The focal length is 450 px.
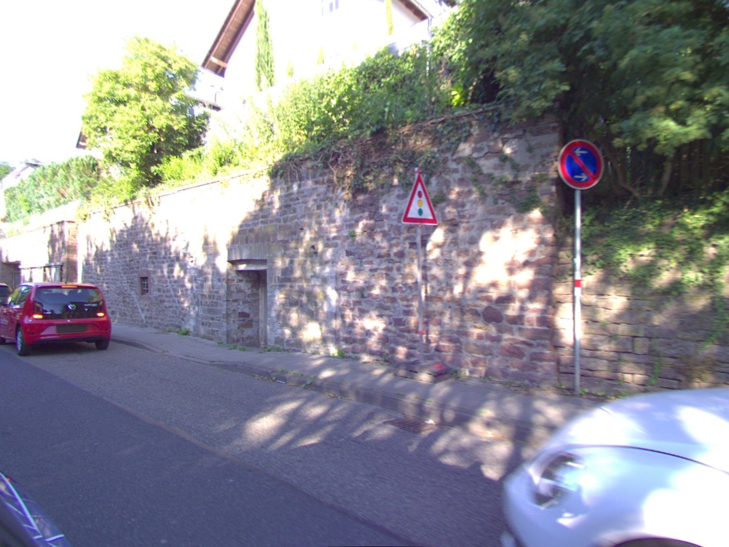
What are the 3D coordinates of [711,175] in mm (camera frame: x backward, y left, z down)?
(-5444, -4262, -1164)

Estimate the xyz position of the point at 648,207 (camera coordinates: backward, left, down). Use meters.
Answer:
(-5.61, -3.57, -0.81)

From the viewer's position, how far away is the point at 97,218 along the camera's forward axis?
1620 cm

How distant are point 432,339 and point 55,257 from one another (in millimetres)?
20054

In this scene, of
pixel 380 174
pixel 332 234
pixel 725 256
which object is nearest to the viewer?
pixel 725 256

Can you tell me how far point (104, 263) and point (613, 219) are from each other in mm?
15890

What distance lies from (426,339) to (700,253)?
3685 mm

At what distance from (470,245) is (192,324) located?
818cm

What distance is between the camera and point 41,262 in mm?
22024

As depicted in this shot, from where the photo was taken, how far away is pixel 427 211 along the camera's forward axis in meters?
6.66

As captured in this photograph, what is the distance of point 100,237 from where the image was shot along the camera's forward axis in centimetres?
1614

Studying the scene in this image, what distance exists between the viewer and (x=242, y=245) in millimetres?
10358

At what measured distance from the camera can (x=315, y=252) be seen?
8681 millimetres

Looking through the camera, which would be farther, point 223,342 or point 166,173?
point 166,173

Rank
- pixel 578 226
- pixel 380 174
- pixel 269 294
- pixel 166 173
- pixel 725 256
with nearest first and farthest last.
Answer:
1. pixel 725 256
2. pixel 578 226
3. pixel 380 174
4. pixel 269 294
5. pixel 166 173

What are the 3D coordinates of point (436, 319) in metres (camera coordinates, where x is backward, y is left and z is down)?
(-6.96, -1.12, 0.69)

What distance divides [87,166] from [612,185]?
23191 mm

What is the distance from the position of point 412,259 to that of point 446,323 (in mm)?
1147

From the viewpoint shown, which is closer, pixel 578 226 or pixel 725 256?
pixel 725 256

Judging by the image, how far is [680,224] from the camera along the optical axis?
5221 mm

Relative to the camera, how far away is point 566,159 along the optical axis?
542cm

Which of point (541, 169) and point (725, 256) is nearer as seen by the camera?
point (725, 256)

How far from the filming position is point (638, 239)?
540 centimetres
